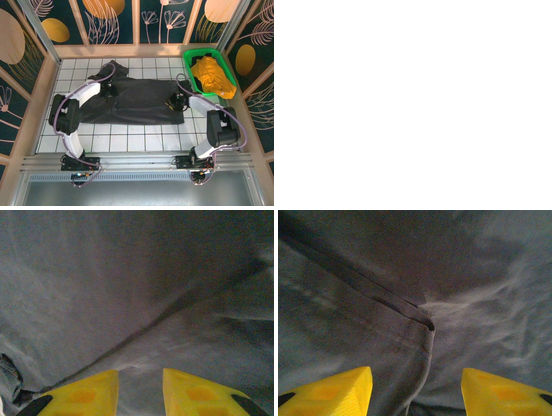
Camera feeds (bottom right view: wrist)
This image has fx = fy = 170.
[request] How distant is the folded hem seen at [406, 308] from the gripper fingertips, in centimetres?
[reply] 6.2 cm
